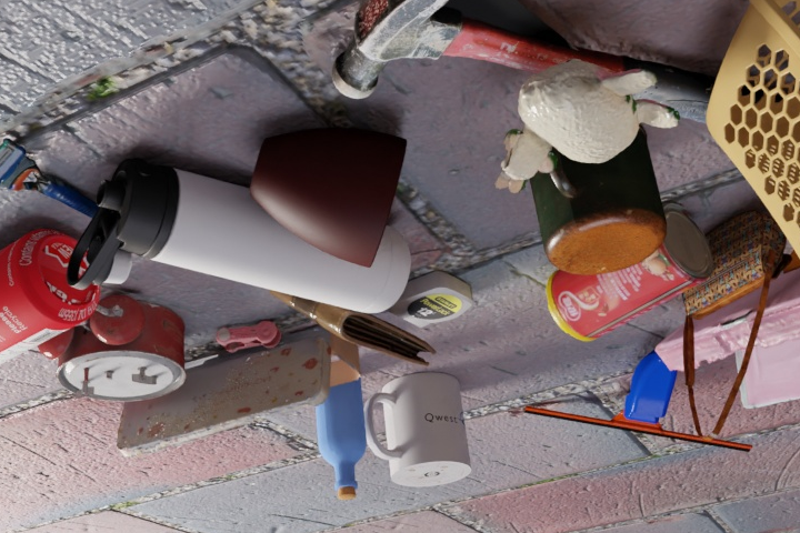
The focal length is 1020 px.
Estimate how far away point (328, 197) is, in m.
0.632
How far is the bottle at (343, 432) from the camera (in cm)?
100.3
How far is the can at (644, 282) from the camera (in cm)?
82.1
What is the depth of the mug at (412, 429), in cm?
105.7
